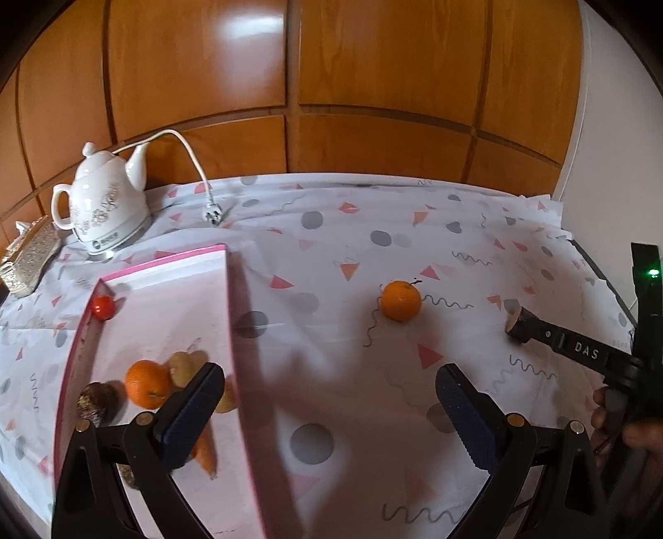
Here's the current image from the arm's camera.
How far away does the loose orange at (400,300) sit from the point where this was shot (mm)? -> 233 millimetres
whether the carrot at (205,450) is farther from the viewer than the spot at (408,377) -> no
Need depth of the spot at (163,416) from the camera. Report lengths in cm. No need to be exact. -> 6 centimetres
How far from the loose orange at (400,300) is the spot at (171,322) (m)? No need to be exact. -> 0.23 metres
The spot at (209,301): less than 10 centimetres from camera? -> no
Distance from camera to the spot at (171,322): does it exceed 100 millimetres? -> yes
